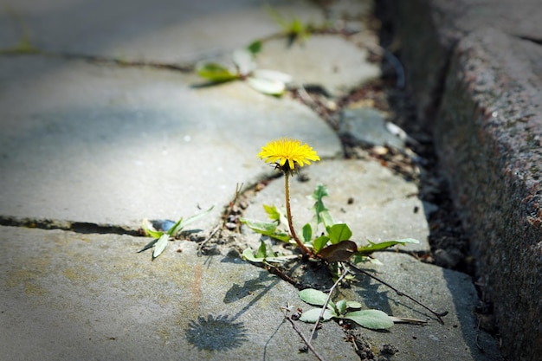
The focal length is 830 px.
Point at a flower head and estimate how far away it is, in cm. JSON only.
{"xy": [288, 154], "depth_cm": 47.8}
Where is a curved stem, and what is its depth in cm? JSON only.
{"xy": [290, 217], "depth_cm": 49.5}
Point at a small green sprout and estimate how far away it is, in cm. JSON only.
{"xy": [246, 72], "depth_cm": 73.1}
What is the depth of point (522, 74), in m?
0.580
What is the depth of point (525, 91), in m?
0.558
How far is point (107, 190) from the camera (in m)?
0.547
